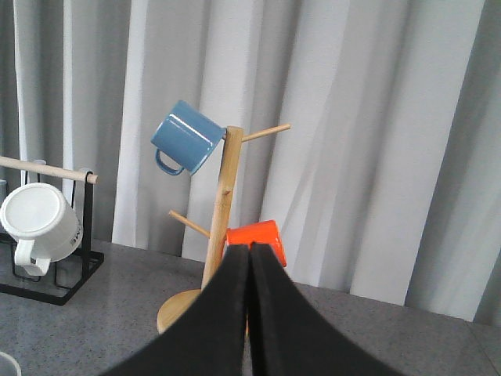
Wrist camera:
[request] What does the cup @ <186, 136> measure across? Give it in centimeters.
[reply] The cup @ <186, 136>: about 6.7 centimeters.
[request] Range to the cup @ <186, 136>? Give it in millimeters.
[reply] Estimated at 446 millimeters.
